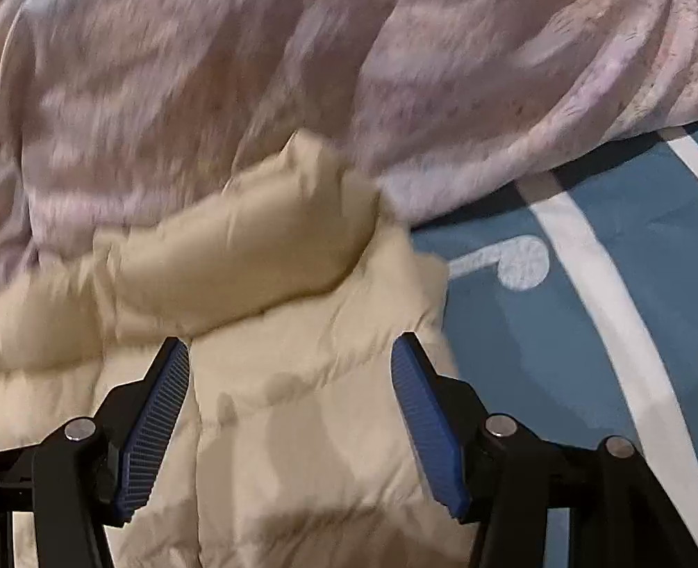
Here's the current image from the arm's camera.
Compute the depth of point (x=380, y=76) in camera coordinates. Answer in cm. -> 18.1cm
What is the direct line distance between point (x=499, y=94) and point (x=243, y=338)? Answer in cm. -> 16.9cm
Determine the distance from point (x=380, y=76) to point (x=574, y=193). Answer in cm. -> 14.1cm
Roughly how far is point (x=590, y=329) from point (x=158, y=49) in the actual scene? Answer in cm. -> 25.1cm
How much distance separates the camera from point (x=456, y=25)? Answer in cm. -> 15.6cm
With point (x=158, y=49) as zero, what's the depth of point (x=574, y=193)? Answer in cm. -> 7.0cm
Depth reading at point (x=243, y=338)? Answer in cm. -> 19.1cm
